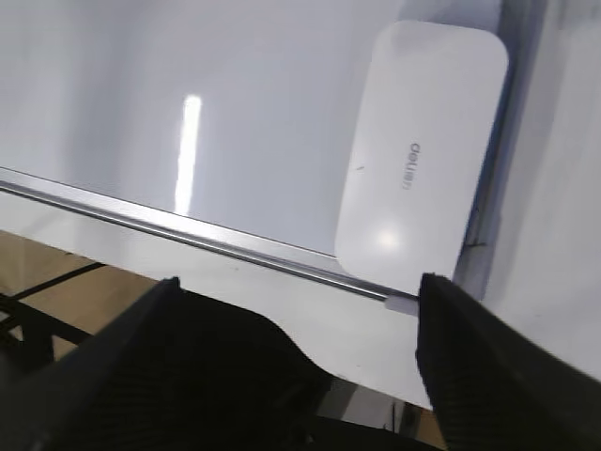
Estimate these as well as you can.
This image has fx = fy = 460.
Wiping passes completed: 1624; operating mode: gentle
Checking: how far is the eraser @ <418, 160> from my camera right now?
224 mm or so.
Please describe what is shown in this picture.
A white, rounded rectangular object bearing a brand name rests on a pale, glossy board with a silver edge, while dark gripper fingers appear in the foreground.
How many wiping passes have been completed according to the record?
1624 wiping passes
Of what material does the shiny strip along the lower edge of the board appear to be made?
Metal, possibly aluminium
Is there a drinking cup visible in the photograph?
No, there is no drinking cup visible.
